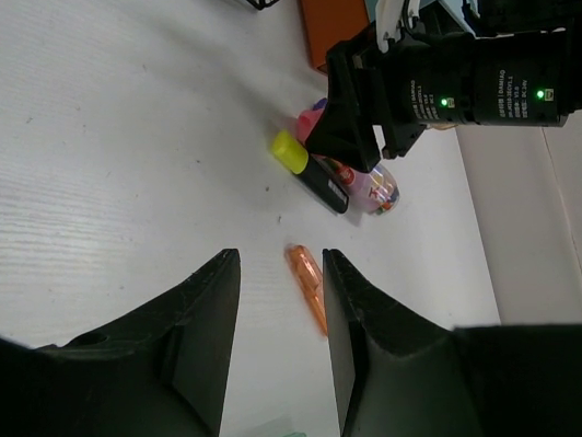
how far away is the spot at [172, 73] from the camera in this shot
309 mm.
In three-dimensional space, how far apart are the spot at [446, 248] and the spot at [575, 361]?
642 mm.
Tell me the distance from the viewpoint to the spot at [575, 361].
32 mm.
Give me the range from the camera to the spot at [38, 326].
205 mm.
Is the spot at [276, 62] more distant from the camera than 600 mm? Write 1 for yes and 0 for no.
0
